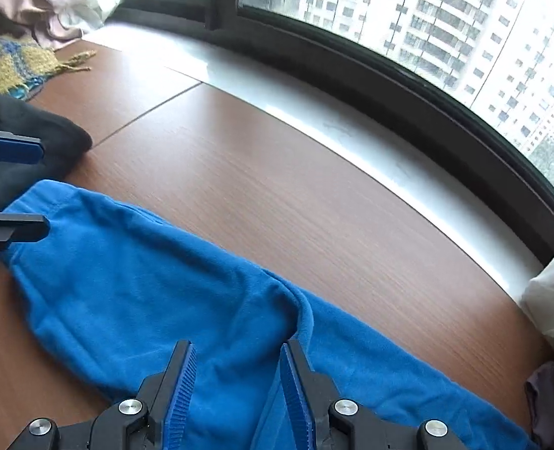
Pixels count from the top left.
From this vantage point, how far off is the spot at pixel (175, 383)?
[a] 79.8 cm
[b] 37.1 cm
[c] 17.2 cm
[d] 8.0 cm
d
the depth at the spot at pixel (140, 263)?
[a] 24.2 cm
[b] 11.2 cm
a
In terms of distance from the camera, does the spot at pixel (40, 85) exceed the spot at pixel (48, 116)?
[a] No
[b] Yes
b
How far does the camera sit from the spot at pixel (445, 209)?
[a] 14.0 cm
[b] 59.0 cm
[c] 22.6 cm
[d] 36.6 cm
d
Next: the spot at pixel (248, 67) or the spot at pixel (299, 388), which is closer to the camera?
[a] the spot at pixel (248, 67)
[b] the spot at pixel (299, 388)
b
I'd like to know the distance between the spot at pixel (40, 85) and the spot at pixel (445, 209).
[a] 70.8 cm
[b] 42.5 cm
a
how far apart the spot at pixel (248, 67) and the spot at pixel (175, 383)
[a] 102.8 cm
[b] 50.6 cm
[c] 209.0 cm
b
